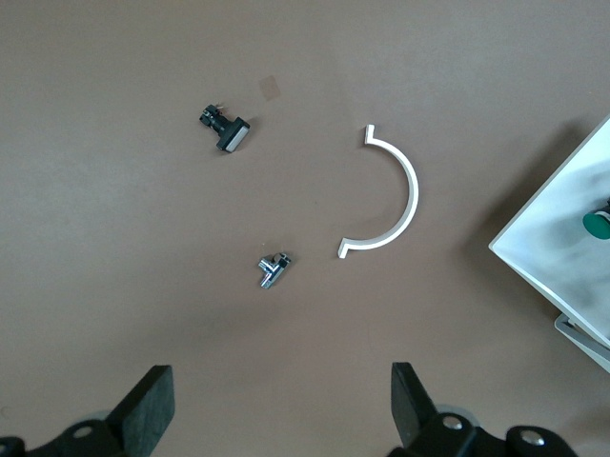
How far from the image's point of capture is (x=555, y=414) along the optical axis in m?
0.617

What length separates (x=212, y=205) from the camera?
54.8 centimetres

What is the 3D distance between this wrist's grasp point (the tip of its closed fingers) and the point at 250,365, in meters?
0.469

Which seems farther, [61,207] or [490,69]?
[61,207]

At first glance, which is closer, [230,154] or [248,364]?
[230,154]

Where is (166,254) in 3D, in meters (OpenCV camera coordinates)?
(-0.216, 0.034, 0.563)

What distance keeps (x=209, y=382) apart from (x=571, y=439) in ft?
2.038

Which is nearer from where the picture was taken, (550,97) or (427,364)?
(550,97)

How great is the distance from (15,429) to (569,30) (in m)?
1.052

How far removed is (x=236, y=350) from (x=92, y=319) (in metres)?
0.234

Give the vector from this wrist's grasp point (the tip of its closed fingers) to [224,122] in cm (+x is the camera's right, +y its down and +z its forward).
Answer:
(-10.4, -21.4, 34.2)

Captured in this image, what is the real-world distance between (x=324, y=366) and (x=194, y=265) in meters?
0.263

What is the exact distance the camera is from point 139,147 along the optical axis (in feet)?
1.742

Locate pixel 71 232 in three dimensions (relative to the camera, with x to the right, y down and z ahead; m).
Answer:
(-0.359, 0.000, 0.556)

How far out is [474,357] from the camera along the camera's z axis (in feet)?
1.959

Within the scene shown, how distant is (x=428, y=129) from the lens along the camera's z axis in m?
0.527

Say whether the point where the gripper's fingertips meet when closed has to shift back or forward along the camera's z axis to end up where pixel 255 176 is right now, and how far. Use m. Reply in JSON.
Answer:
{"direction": "forward", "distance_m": 0.375}

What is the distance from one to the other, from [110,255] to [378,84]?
47.2 centimetres

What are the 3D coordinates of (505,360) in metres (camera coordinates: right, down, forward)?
(0.323, 0.209, 0.598)

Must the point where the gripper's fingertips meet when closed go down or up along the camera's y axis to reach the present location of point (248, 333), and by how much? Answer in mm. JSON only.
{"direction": "down", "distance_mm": 99}

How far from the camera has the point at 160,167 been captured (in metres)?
0.537

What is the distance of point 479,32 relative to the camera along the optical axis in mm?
501

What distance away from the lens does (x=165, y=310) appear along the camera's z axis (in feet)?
1.904

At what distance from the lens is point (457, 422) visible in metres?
0.103

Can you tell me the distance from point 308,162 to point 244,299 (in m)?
0.233
